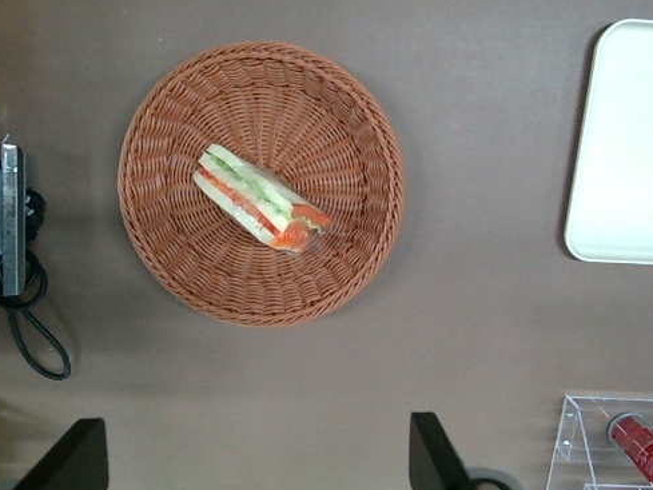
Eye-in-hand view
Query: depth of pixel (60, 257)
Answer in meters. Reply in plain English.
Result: Maybe 0.606 metres.
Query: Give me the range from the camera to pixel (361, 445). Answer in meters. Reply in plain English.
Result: Approximately 0.669 metres.
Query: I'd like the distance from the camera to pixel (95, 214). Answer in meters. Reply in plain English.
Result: About 0.595 metres from the camera.
